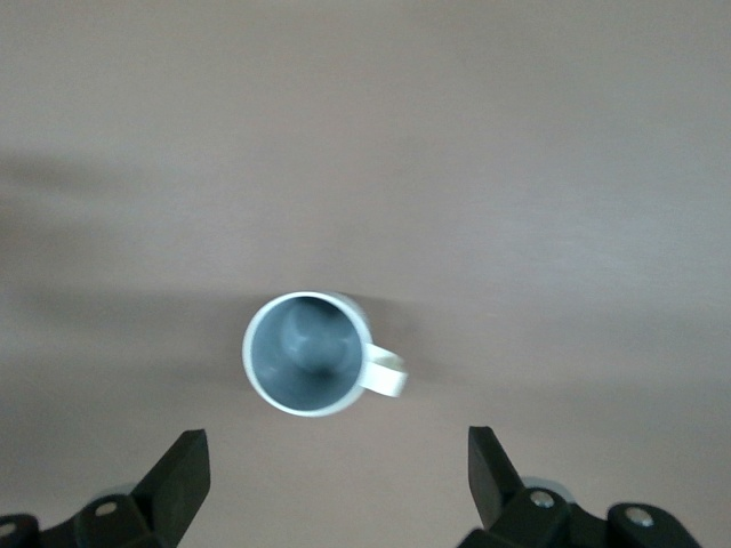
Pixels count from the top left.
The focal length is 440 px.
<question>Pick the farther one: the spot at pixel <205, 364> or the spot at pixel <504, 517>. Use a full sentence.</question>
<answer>Between the spot at pixel <205, 364> and the spot at pixel <504, 517>, the greater distance from the camera belongs to the spot at pixel <205, 364>.</answer>
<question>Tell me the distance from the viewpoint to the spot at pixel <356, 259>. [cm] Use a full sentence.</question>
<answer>The spot at pixel <356, 259> has a depth from the camera of 38.4 cm.</answer>
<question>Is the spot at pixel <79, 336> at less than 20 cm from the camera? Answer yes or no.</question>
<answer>No</answer>
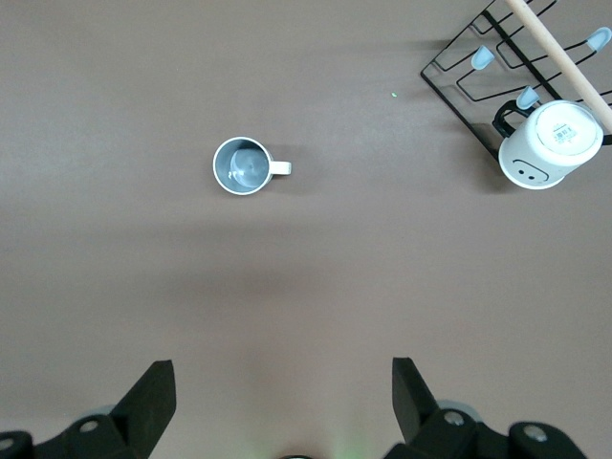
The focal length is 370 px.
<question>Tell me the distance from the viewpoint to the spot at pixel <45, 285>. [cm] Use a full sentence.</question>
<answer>The spot at pixel <45, 285> has a depth from the camera of 66.9 cm.</answer>
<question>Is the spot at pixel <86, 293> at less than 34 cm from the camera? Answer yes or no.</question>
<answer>No</answer>
